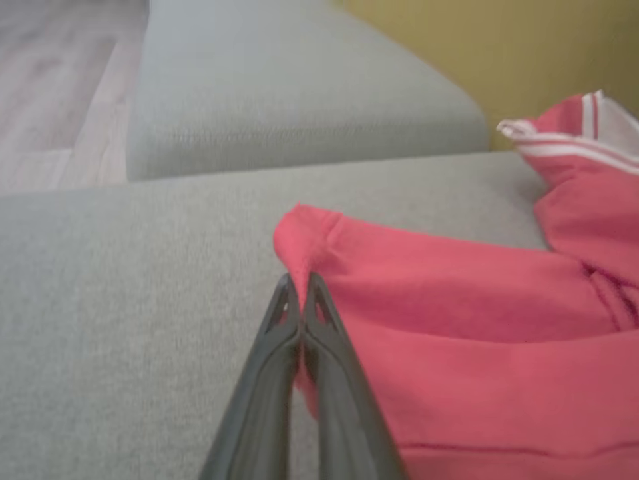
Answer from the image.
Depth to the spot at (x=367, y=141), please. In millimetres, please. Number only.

465

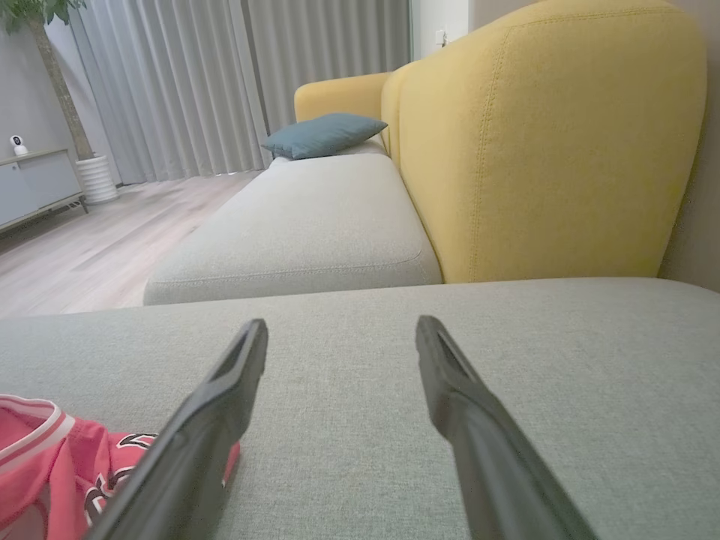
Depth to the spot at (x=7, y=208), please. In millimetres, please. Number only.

2119

